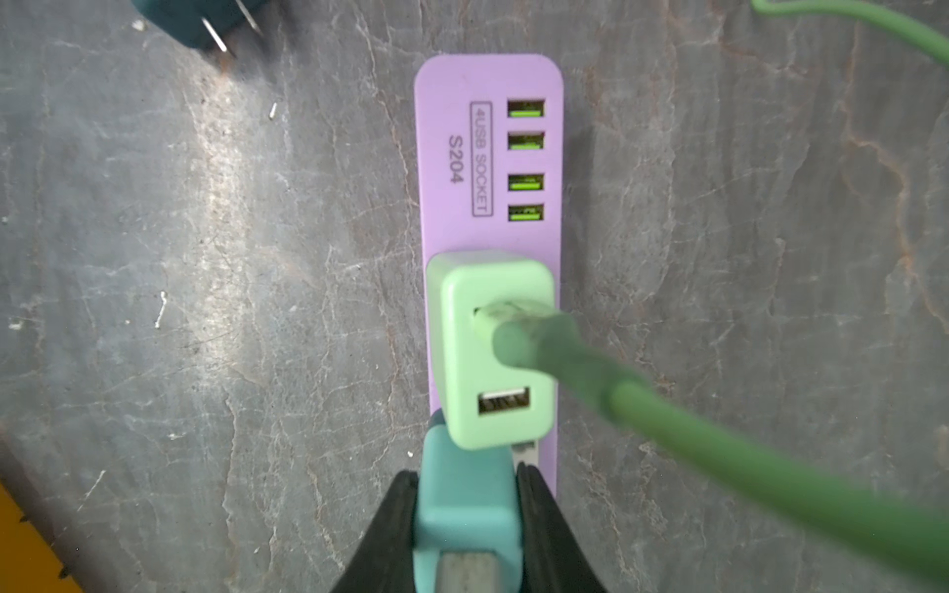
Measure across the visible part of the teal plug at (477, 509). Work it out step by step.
Actual size ~ 2.4 cm
Edge pixels: (414, 509), (519, 509)
Size in pixels = 519 - 414 = 105 px
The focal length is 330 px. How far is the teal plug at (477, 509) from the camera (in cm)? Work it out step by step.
Depth = focal length * actual size / size in pixels = 330 * 2.4 / 105 = 7.5 cm
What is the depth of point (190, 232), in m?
0.14
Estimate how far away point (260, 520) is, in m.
0.16
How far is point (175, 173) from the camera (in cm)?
13.2
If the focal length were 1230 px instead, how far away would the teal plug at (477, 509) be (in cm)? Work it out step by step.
Depth = focal length * actual size / size in pixels = 1230 * 2.4 / 105 = 28.1 cm
